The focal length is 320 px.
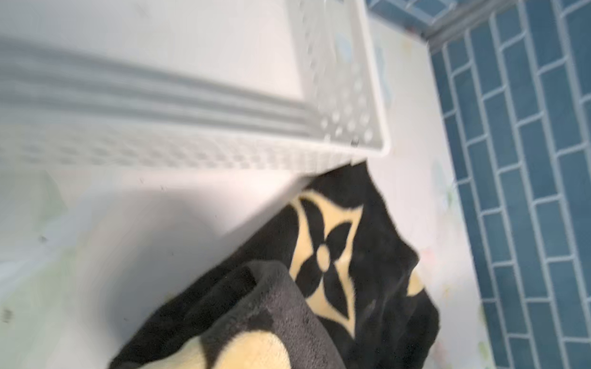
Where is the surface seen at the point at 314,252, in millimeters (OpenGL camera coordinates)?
(16, -57, -276)

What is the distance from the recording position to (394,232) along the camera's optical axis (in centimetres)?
36.2

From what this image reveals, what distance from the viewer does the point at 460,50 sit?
0.594 metres

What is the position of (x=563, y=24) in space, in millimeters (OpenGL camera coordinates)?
(389, 216, -488)

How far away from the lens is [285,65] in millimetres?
331

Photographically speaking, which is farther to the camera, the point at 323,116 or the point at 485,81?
the point at 485,81

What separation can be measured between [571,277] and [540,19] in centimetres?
38.0

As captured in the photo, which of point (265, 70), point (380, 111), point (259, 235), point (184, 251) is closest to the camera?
point (184, 251)

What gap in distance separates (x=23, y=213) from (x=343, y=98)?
0.810ft

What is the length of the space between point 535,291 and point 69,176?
2.212ft

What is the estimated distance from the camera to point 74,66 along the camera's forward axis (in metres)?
0.211

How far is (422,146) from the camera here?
0.496 m

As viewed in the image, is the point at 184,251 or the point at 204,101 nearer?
the point at 184,251

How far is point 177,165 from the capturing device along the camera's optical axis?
22.7 cm

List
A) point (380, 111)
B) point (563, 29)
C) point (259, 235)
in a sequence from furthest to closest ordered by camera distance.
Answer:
1. point (563, 29)
2. point (380, 111)
3. point (259, 235)

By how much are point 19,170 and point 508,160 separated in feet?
2.096

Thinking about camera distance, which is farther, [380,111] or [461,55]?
[461,55]

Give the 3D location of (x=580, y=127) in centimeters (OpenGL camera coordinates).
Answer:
(42.3, 7.8, -48.2)

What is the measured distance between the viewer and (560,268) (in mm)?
508

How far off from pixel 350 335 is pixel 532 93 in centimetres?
48.4

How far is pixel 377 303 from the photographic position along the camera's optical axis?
0.309m

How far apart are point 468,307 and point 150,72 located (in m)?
0.531

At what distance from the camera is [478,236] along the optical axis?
59.7cm
